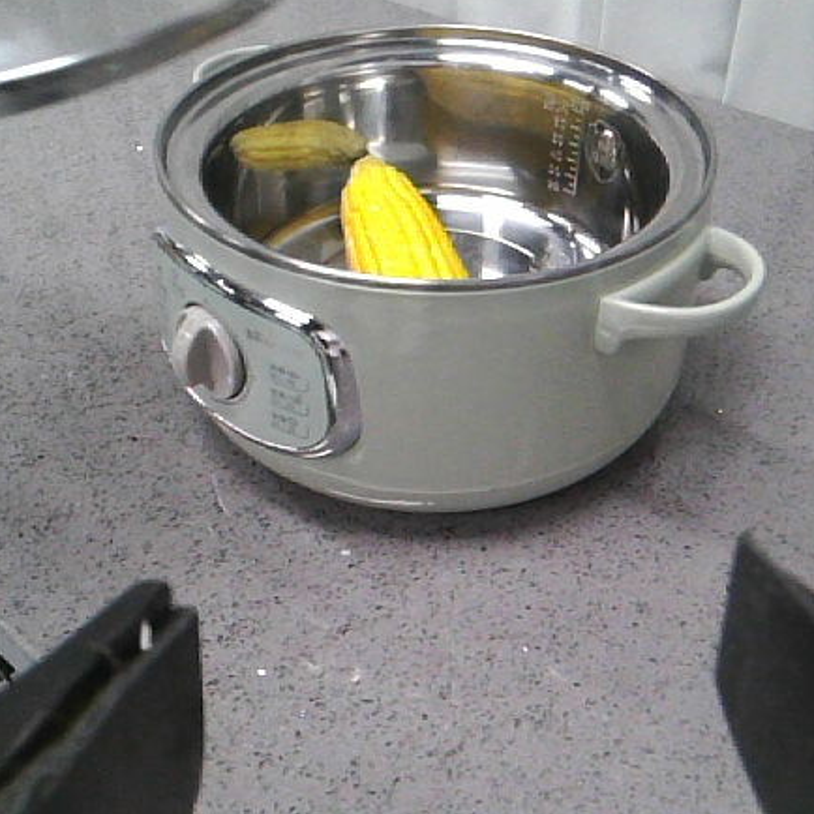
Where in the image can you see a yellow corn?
398,222
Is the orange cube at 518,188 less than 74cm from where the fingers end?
I don't see any orange cube in this image.
